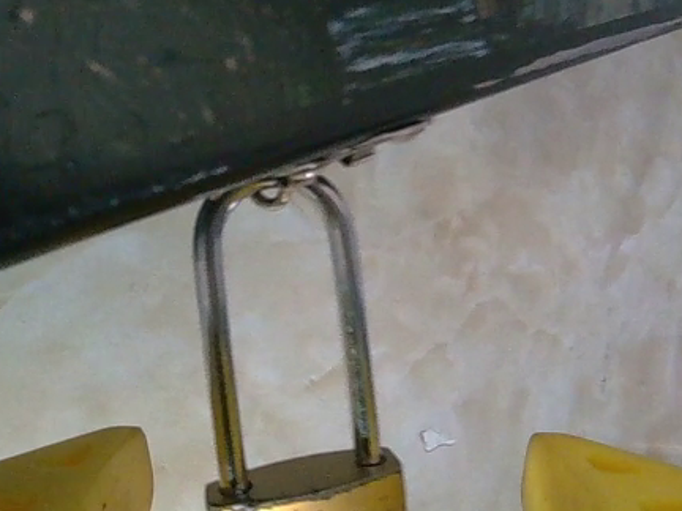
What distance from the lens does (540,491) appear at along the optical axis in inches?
3.50

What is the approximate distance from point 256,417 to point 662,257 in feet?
0.814

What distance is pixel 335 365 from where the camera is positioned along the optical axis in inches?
6.84

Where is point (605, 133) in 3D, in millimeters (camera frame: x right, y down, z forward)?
(119, -55, 277)

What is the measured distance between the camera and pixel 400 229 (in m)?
0.190

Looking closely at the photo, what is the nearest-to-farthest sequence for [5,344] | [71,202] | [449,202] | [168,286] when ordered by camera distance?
[71,202] → [5,344] → [168,286] → [449,202]

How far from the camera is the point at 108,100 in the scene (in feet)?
0.152

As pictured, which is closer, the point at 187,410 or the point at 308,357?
the point at 187,410

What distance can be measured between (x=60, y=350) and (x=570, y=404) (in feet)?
0.672

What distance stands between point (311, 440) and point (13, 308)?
0.276 ft

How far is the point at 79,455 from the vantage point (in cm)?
8.2

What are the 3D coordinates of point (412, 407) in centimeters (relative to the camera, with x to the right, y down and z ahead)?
(2.2, 4.7, 19.5)

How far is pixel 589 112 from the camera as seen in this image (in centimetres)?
26.8

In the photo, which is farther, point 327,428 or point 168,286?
point 327,428

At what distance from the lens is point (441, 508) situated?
0.204 meters

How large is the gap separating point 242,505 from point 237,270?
79mm

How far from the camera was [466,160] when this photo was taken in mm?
212
